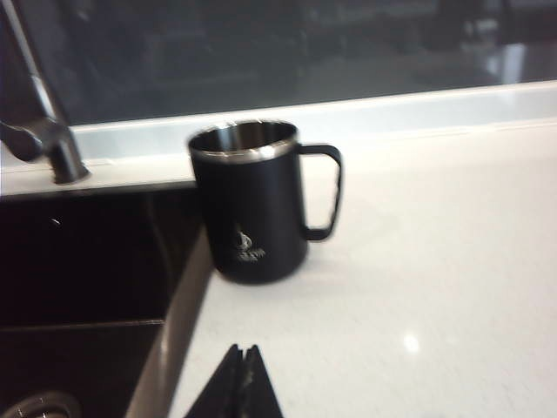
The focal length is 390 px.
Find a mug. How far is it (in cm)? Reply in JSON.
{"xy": [251, 201], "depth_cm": 27.3}
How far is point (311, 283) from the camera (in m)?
0.304
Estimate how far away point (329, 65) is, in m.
0.568
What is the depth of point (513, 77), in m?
0.577
